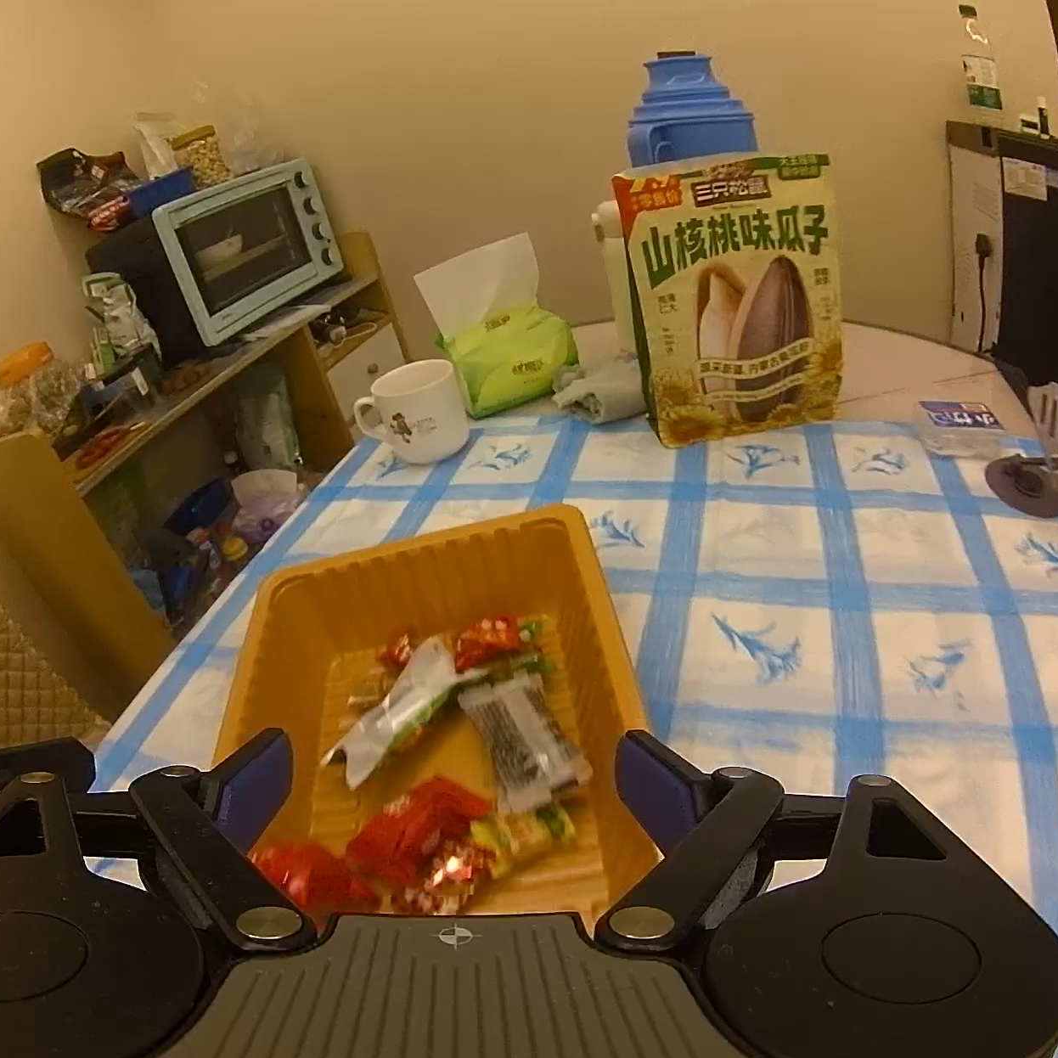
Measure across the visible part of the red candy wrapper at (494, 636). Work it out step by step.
True size ≈ 4.1 cm
Edge pixels: (454, 652), (518, 628)
Size in the image = √((518 − 454)² + (652 − 628)²) = 68 px
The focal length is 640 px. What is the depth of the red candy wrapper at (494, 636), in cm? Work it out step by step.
Distance from the camera = focal length × true size / size in the image = 640 × 4.1 / 68 = 38.6 cm
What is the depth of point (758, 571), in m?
0.393
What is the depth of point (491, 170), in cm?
105.7
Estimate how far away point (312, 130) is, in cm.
109.3
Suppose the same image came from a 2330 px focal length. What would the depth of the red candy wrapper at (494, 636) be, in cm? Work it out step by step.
Distance from the camera = focal length × true size / size in the image = 2330 × 4.1 / 68 = 140.5 cm
